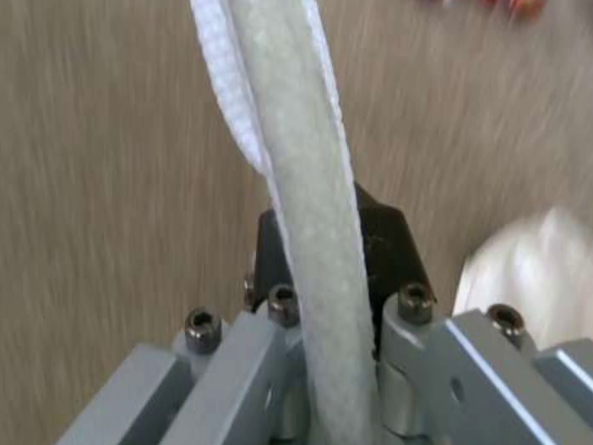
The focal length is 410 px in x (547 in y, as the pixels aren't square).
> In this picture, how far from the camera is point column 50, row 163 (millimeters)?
193mm
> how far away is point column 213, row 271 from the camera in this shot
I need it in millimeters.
209mm
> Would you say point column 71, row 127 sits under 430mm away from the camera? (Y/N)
Y
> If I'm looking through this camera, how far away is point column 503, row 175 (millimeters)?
298mm
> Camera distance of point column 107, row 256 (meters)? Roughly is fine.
0.19m
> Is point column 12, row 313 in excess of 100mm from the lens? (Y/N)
Y
